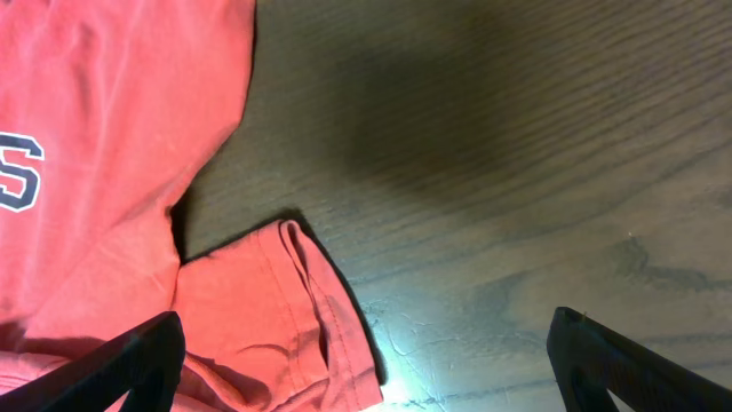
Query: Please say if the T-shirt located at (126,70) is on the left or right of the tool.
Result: Left.
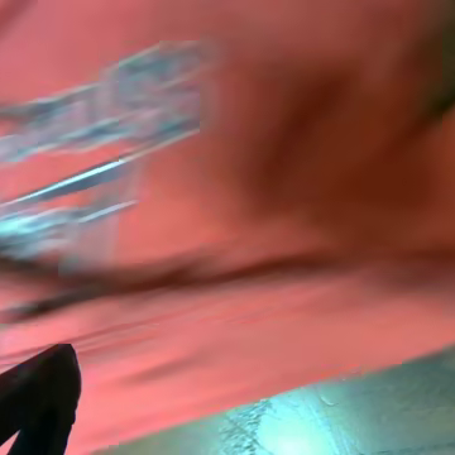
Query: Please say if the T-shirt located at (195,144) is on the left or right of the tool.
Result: Left.
